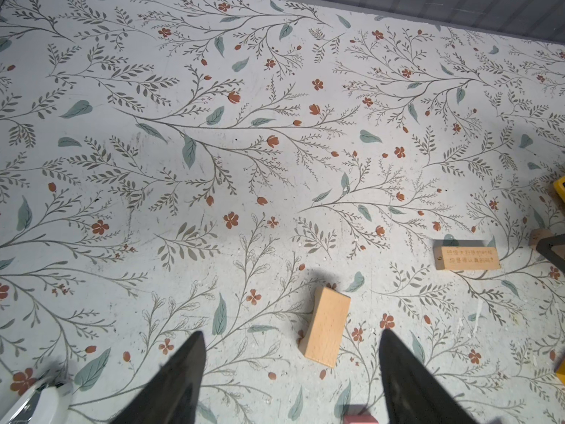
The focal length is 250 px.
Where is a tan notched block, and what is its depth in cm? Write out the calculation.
Pixel: (452, 258)
Edges: (434, 258), (499, 258)
Size in pixels = 499 - 434 = 65 px
Physical size ≈ 8.0 cm
Distance from the camera = focal length · physical size / size in pixels = 250 · 8.0 / 65 = 30.8 cm
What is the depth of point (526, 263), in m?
0.318
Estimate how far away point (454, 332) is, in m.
0.277
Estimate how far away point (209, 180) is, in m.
0.283
